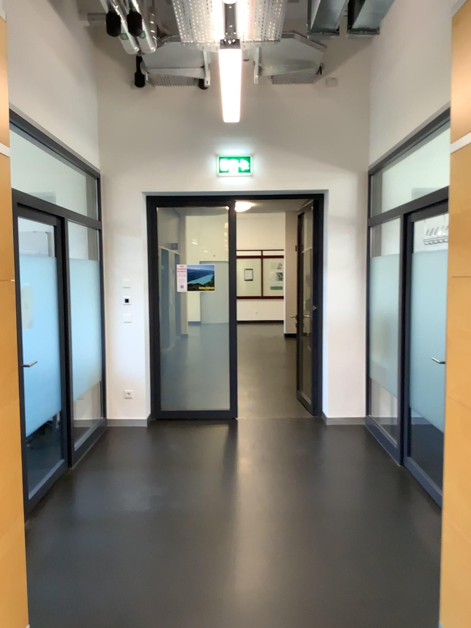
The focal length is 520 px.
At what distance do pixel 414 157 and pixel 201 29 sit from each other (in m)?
1.83

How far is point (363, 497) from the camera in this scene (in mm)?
3650

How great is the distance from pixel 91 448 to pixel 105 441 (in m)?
0.23

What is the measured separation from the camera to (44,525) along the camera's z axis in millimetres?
3332

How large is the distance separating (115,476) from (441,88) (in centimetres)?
366

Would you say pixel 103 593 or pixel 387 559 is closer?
pixel 103 593

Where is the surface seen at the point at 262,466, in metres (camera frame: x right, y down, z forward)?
(0.23, 1.30, 4.24)

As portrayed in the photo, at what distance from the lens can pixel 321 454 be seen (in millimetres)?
4504

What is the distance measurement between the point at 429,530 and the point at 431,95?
2.83m

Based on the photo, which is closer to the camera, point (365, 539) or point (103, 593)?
point (103, 593)

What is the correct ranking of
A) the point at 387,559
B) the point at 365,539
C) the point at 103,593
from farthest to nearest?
the point at 365,539, the point at 387,559, the point at 103,593

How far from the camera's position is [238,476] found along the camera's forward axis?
4.06 m

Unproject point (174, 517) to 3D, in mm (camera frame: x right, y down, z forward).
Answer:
(-395, 1378, 3404)

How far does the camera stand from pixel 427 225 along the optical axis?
384 cm

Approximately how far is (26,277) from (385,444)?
3301 mm

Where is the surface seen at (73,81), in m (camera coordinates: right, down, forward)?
(-1.40, -1.96, 4.51)

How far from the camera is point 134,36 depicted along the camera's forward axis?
3.88 m

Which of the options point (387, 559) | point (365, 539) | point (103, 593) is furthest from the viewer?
point (365, 539)

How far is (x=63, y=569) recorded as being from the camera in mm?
2836

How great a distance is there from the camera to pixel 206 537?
3.15m

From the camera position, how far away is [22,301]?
362cm

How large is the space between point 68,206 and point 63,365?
4.25 feet
